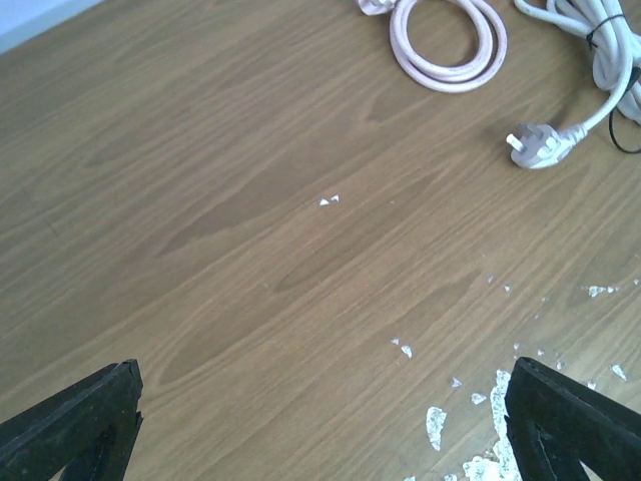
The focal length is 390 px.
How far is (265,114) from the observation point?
0.32 metres

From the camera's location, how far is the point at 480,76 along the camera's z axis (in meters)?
0.33

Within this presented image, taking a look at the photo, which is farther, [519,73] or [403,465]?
[519,73]

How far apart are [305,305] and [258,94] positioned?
175 millimetres

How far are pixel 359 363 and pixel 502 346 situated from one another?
0.10m

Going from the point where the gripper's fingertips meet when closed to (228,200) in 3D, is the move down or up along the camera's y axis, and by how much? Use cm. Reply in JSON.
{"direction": "up", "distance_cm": 6.7}

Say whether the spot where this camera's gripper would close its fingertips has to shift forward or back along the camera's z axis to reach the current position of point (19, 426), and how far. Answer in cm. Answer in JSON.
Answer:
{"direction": "back", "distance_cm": 3.3}

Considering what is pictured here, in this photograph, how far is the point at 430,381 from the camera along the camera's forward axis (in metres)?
0.27

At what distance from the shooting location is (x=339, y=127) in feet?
1.04

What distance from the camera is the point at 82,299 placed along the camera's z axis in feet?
0.89

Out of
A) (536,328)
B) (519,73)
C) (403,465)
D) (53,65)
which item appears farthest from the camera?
(519,73)

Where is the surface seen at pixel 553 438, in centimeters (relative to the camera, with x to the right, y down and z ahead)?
(4.6, 3.8, 7.6)

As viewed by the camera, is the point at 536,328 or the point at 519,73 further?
the point at 519,73

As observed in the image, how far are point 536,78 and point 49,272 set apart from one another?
0.42 m

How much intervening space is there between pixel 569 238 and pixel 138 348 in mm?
331

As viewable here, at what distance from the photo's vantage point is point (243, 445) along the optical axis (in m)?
0.26

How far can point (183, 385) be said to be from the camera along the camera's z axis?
0.26 meters

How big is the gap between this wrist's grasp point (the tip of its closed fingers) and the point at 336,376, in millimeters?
183

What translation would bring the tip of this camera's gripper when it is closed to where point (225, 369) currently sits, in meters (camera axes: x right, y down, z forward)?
(-0.064, 0.050, 0.171)

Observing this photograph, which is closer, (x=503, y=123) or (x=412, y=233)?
(x=412, y=233)

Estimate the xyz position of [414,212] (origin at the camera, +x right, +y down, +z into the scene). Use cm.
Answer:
(7.3, -2.5, 30.4)

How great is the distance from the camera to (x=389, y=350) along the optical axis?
0.28 meters

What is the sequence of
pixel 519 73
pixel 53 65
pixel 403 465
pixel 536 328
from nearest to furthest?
pixel 403 465, pixel 536 328, pixel 53 65, pixel 519 73

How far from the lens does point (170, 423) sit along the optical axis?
0.26 m

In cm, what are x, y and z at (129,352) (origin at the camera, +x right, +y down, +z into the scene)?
(-12.8, 7.3, 26.4)

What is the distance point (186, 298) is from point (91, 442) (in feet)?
0.66

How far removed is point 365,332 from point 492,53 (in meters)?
0.27
